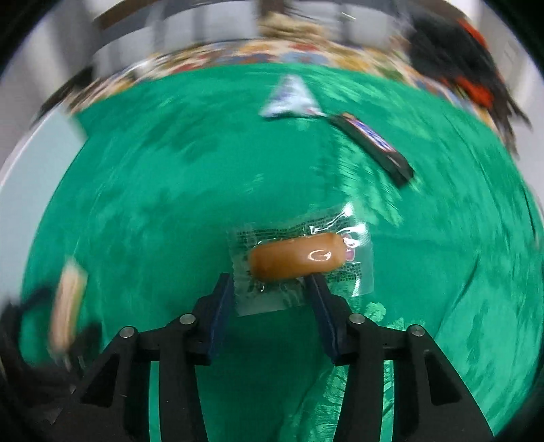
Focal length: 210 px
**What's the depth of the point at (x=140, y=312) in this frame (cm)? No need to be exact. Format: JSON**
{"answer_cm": 12}

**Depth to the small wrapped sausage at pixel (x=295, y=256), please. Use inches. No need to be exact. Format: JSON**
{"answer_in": 4}

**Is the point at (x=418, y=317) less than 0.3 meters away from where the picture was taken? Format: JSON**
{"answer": true}

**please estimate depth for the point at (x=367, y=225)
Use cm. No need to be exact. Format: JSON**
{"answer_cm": 14}

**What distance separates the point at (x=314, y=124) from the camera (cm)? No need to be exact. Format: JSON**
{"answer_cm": 20}

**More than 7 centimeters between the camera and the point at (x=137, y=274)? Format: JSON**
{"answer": true}

